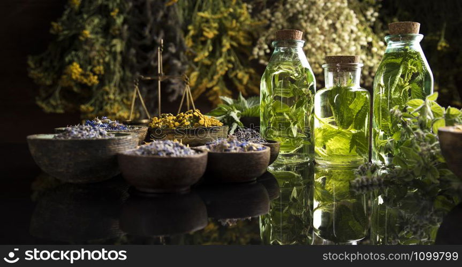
1. Estimate the distance from the camera to the woven basket.
A. 168.1 centimeters B. 87.5 centimeters
B
2. What's the z-distance of the fresh herb sprig @ [236, 110] from the camera?
A. 65.4 centimeters B. 105.3 centimeters C. 273.1 centimeters D. 169.6 centimeters
B
3. From where this photo was taken, how far away is the cork stopper @ [341, 59]?
A. 145.3 centimeters B. 88.2 centimeters C. 53.5 centimeters
B
4. the wooden bowl @ [80, 156] or pixel [350, 90] nearer to camera
A. the wooden bowl @ [80, 156] B. pixel [350, 90]
A
5. How far is the fresh herb sprig @ [236, 110] to the woven basket @ [189, 134]?
A. 19.5 centimeters B. 9.6 centimeters
A
6. Is pixel [421, 67] in front of pixel [184, 166], as seen from the camera?
A. No B. Yes
A
